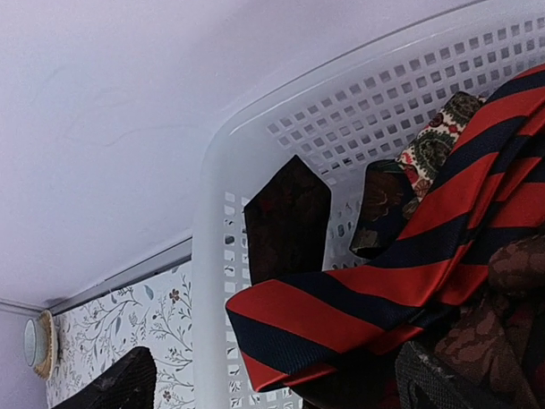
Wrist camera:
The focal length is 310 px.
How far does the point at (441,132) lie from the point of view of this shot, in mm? Around 164 mm.
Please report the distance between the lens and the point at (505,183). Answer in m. Close to 0.121 m.
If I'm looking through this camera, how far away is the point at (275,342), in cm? Roughly 13.1 cm from the viewpoint.
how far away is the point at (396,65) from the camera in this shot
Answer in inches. 6.0 in, roughly.
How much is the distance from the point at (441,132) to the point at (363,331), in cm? About 12.5 cm apart.
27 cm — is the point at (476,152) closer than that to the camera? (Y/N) Y
